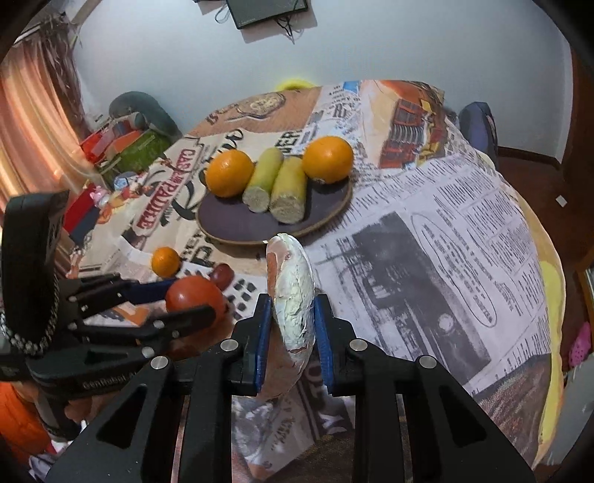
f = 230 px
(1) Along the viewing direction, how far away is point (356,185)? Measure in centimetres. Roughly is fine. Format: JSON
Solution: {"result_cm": 26}
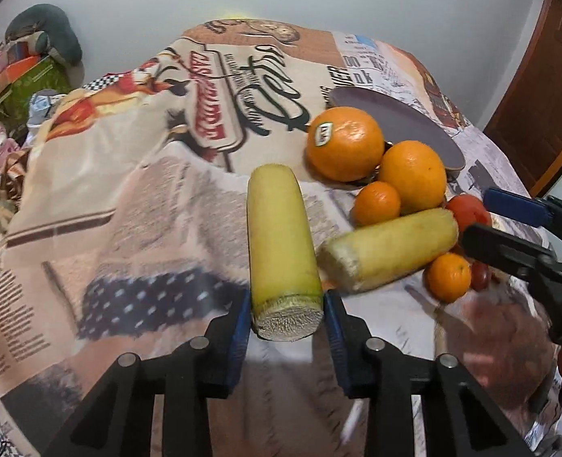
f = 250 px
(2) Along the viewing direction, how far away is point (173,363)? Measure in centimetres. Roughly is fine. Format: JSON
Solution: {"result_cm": 6}
